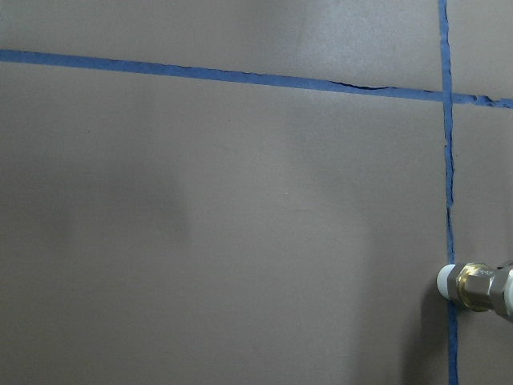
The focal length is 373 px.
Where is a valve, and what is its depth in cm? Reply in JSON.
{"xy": [478, 287], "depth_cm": 28.4}
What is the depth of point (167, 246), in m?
0.301
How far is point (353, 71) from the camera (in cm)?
34.3
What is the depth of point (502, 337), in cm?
33.8
